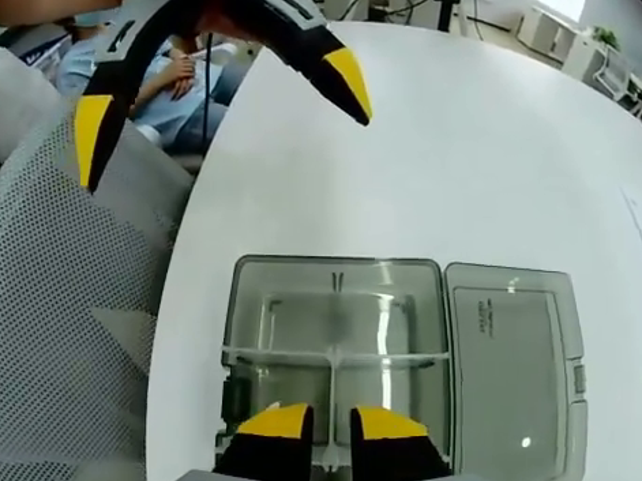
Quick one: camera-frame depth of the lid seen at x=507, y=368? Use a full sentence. Seen from the camera, the lid seen at x=507, y=368 lies at a depth of 0.134 m.
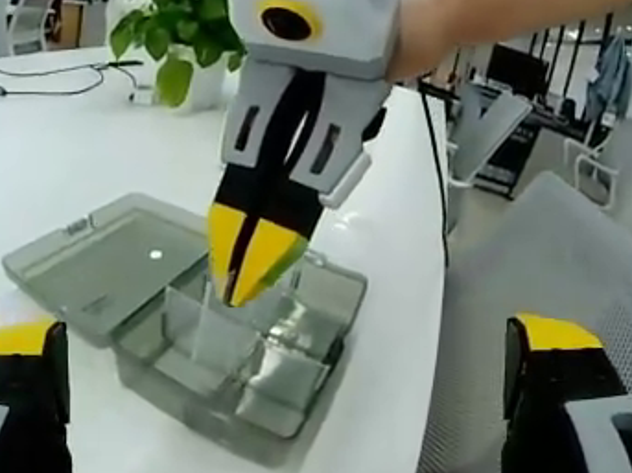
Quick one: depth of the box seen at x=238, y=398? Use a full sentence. Seen from the camera, the box seen at x=238, y=398 lies at a depth of 0.232 m.
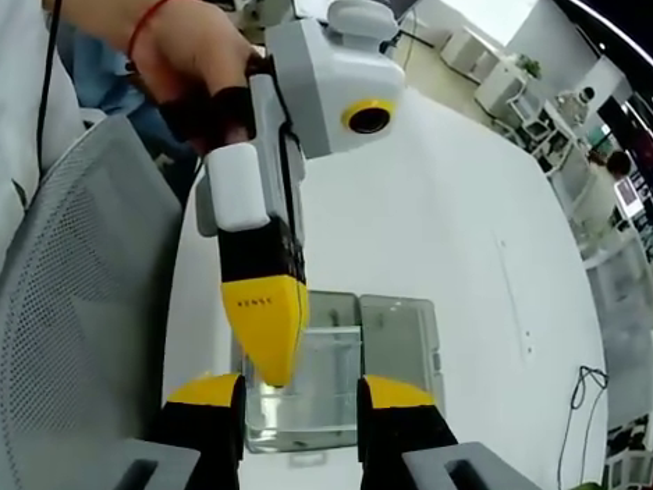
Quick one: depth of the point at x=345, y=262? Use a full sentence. Seen from the camera, the point at x=345, y=262 lies at a depth of 0.376 m.
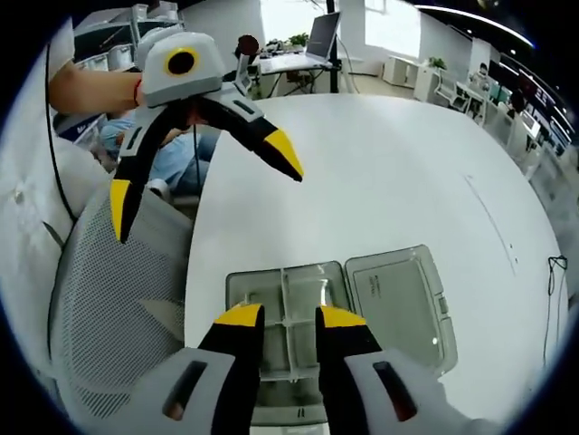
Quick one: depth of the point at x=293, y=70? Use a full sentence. Seen from the camera, the point at x=293, y=70 lies at a depth of 0.519 m.
